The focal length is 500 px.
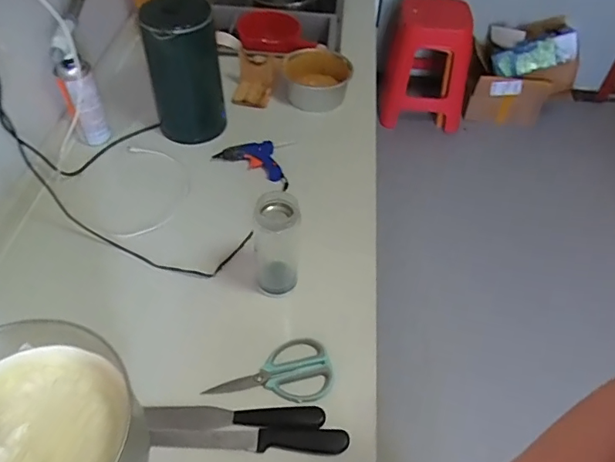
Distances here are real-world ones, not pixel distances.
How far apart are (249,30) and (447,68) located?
1168mm

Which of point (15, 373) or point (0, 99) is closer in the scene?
point (15, 373)

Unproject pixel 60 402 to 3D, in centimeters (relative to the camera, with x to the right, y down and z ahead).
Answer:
(-26.9, 18.6, 54.5)

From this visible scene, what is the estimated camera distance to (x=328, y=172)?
1199 millimetres

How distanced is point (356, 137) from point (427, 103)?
4.321ft

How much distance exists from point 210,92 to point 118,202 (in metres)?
0.28

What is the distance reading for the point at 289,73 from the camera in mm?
1207

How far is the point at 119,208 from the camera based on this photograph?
940 mm

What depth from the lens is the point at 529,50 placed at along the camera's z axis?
87.45 inches

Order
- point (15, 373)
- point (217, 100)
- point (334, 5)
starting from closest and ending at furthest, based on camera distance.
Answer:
point (15, 373)
point (217, 100)
point (334, 5)

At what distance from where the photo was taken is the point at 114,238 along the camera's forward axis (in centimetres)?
87.5

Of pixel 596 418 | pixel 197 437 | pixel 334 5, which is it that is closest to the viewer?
pixel 596 418

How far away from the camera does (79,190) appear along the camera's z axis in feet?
3.06

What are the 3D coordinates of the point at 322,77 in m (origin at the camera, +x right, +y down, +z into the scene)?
(0.035, -0.364, 1.188)

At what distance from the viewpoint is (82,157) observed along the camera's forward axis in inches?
38.33

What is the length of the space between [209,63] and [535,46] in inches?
71.31

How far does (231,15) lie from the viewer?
1366 millimetres

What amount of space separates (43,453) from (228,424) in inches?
9.57

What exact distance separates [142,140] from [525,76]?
6.538 feet

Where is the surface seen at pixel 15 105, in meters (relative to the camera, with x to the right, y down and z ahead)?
(-0.492, -0.211, 0.843)

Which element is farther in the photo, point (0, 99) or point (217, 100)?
point (217, 100)

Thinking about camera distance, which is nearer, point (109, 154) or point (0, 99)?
point (0, 99)

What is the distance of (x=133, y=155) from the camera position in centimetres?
99.8
